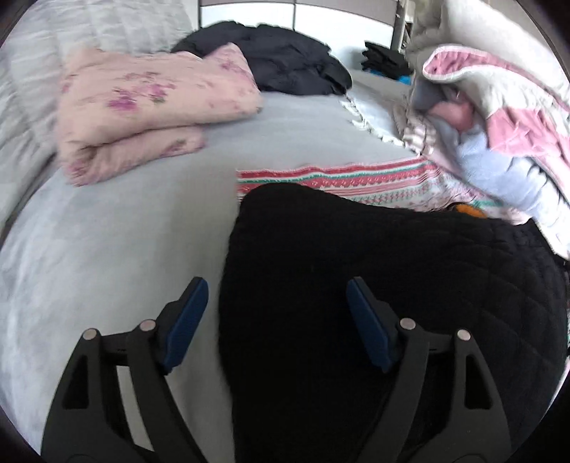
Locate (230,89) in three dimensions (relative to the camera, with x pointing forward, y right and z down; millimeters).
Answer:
(259, -65, -196)

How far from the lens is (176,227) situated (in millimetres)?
205

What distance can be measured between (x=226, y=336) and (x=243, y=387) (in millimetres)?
35

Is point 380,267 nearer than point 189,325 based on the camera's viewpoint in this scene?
No

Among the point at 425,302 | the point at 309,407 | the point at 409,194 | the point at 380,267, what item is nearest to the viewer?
the point at 309,407

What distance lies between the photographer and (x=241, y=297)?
0.448 feet

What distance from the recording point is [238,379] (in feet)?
0.349

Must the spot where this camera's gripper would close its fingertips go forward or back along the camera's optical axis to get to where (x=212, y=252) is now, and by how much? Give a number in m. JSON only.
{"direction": "forward", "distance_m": 0.062}

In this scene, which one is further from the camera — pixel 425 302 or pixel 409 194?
pixel 409 194

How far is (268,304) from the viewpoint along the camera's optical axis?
0.420 ft

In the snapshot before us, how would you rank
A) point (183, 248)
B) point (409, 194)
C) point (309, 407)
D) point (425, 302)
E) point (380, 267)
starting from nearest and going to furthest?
point (309, 407), point (425, 302), point (380, 267), point (183, 248), point (409, 194)

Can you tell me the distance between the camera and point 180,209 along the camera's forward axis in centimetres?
22.0

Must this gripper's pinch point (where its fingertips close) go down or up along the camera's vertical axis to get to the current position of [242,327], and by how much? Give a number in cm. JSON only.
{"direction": "down", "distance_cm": 2.6}

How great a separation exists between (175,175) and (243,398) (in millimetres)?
256

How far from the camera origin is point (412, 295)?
11.2 centimetres

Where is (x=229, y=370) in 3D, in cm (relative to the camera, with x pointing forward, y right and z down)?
(11.2, -2.9, 8.8)

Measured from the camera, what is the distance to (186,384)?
0.120 meters

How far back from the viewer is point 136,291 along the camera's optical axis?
0.157 metres

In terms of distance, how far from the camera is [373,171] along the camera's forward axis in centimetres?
29.5

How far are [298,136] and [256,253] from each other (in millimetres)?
256

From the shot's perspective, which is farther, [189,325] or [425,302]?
[425,302]

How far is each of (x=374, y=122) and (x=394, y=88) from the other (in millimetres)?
536

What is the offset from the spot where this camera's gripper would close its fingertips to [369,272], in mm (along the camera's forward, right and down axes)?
(2, 61, -6)

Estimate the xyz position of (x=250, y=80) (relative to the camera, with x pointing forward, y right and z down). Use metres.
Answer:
(0.296, -0.043, -0.242)

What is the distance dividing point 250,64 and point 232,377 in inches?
20.14

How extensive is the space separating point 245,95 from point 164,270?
256mm

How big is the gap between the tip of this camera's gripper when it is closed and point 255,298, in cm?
1.7
